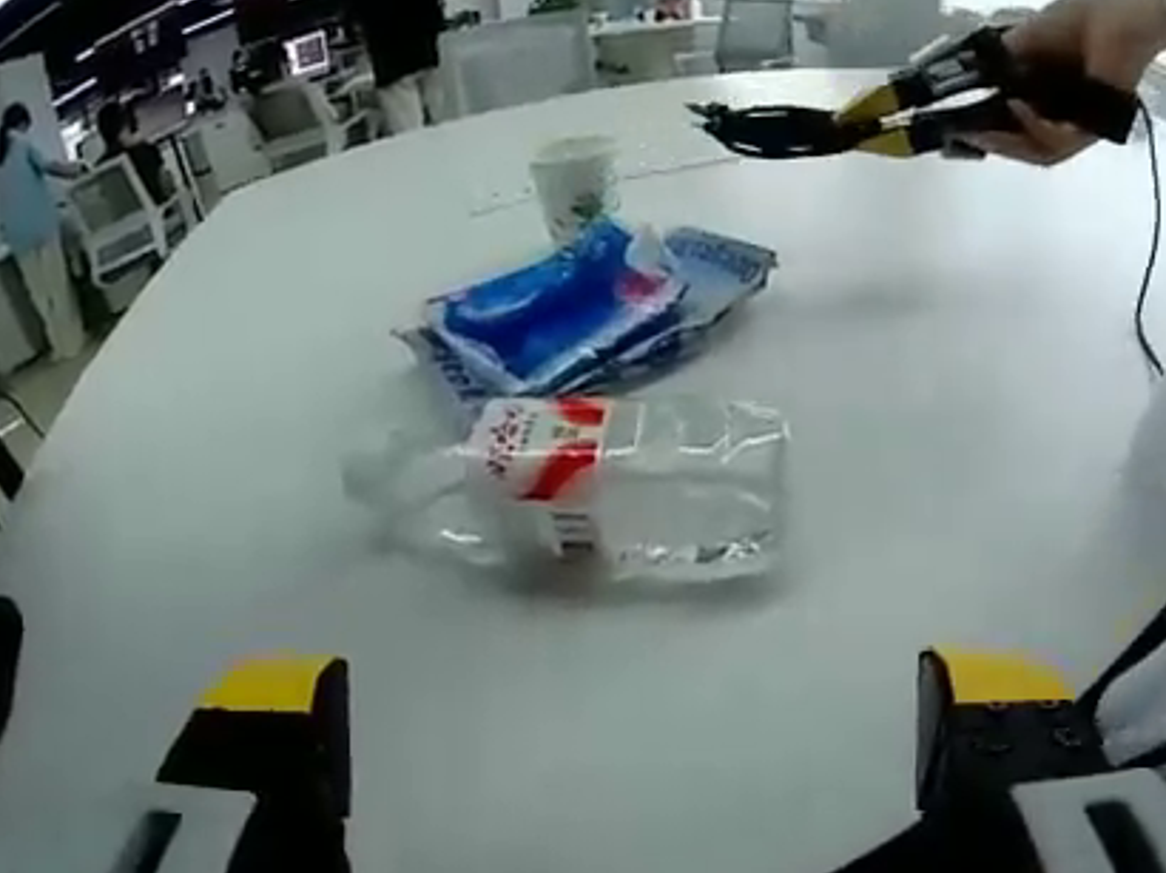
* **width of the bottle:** 6 cm.
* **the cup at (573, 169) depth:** 39 cm.
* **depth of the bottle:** 19 cm.
